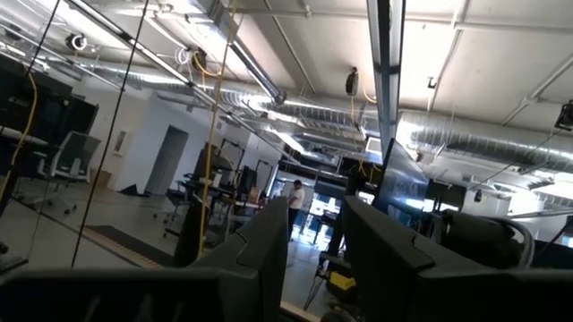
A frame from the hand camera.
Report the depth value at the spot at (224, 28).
311.2 cm.
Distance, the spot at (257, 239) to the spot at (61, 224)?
436.2 cm.
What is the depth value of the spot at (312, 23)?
310.1 cm.
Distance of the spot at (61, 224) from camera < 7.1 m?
Yes.
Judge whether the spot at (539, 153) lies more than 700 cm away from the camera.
No.
